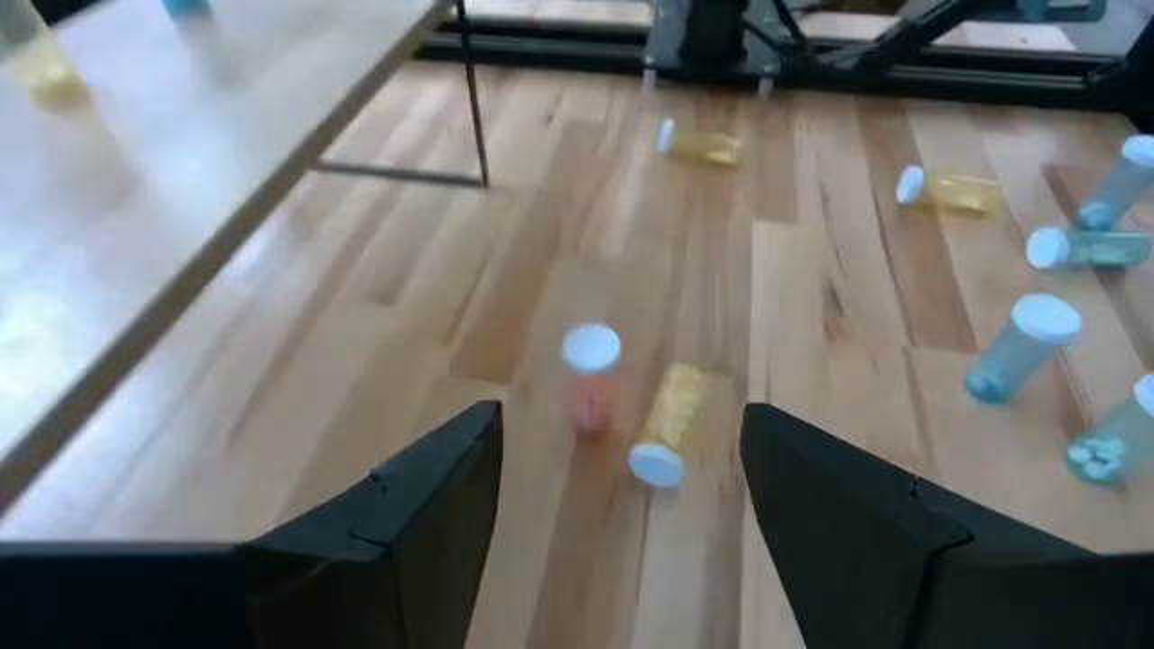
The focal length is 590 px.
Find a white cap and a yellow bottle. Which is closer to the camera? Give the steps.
White cap: at (655, 462), depth ≈ 27.6 cm
Yellow bottle: at (951, 191), depth ≈ 41.6 cm
Compare the depths: 27.6 < 41.6
Closer: white cap
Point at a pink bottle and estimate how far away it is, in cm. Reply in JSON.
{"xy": [590, 348], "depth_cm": 26.8}
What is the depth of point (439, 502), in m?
0.069
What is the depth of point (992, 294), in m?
0.364
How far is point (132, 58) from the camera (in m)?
0.286
